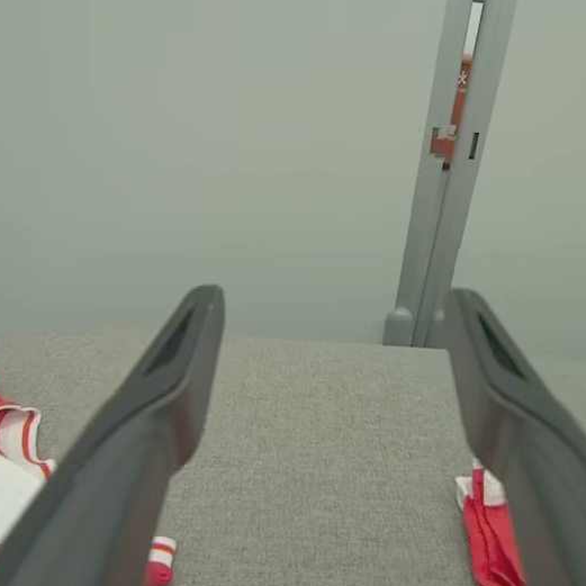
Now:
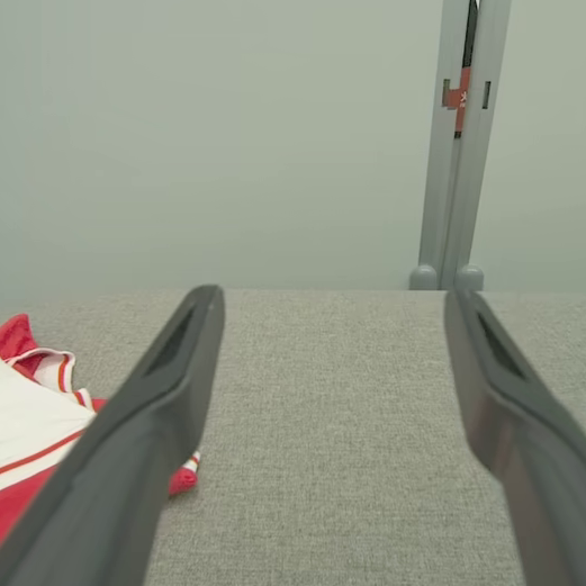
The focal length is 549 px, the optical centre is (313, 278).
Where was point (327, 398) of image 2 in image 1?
[312, 478]
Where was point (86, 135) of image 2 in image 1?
[63, 154]
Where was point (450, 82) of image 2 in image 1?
[439, 131]
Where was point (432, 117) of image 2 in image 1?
[419, 163]
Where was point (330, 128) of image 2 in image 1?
[316, 166]
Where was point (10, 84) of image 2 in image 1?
out of view
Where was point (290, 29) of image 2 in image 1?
[283, 65]
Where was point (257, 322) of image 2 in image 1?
[237, 380]
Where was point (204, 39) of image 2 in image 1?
[194, 68]
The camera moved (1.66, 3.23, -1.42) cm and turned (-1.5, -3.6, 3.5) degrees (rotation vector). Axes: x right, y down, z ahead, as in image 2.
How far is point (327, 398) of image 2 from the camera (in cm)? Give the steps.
Match in image 1: (312, 478)
Lens distortion: small
Without the rotation = (312, 478) rotated by (1.5, 3.6, -3.5) degrees = (358, 461)
Shift in y = 461 - 398 = 63 px
Pixels from centre = 461 - 278 = 183 px
Depth = (focal length * move down - pixels from centre * move ahead) / shift = (549 * 3.23 - 183 * (-1.42)) / 63 = (1773.27 - (-259.86)) / 63 = 2033.13 / 63 = 32.3 cm
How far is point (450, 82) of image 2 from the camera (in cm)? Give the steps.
Match in image 1: (439, 131)
Lens distortion: small
Without the rotation = (439, 131) rotated by (1.5, 3.6, -3.5) degrees = (467, 104)
Shift in y = 104 - 82 = 22 px
Pixels from centre = 104 - 278 = -174 px
Depth = (focal length * move down - pixels from centre * move ahead) / shift = (549 * 3.23 - (-174) * (-1.42)) / 22 = (1773.27 - 247.08) / 22 = 1526.19 / 22 = 69.4 cm
